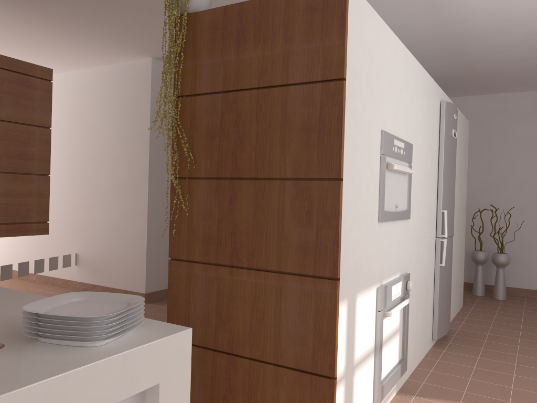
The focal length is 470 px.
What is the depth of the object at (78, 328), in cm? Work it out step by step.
Endpoints: (23, 323), (143, 315)
True size ≈ 27.3 cm
Size in pixels = √((143 − 23)² + (323 − 315)²) = 120 px
Distance = focal length × true size / size in pixels = 470 × 27.3 / 120 = 106.9 cm
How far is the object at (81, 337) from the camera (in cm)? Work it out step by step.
Endpoints: (23, 329), (141, 323)
True size ≈ 26.8 cm
Size in pixels = √((141 − 23)² + (329 − 323)²) = 118 px
Distance = focal length × true size / size in pixels = 470 × 26.8 / 118 = 106.7 cm
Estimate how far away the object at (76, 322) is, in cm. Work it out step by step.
Endpoints: (22, 318), (143, 309)
True size ≈ 27.6 cm
Size in pixels = √((143 − 22)² + (318 − 309)²) = 121 px
Distance = focal length × true size / size in pixels = 470 × 27.6 / 121 = 107.2 cm
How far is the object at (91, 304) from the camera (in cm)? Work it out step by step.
Endpoints: (28, 304), (143, 304)
True size ≈ 26.1 cm
Size in pixels = 143 − 28 = 115 px
Distance = focal length × true size / size in pixels = 470 × 26.1 / 115 = 106.7 cm
